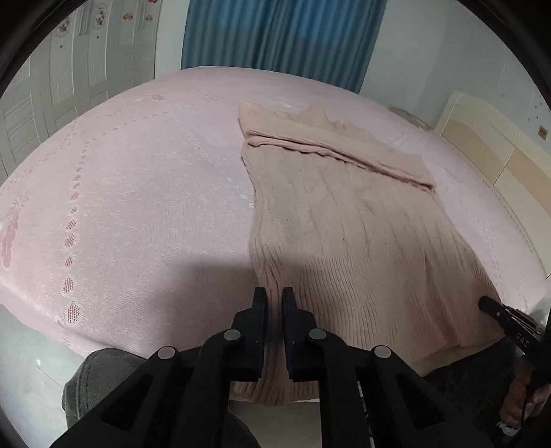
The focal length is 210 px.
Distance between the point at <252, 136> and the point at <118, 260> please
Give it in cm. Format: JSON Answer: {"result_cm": 23.9}
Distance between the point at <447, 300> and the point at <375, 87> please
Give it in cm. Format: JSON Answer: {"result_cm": 252.0}
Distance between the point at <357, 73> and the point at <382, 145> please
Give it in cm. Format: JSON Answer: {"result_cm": 205.0}
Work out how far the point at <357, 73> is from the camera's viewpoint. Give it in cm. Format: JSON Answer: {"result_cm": 160.2}
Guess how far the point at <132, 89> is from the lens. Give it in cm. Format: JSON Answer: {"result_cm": 57.4}
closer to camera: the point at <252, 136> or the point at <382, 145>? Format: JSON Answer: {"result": "point at <252, 136>"}
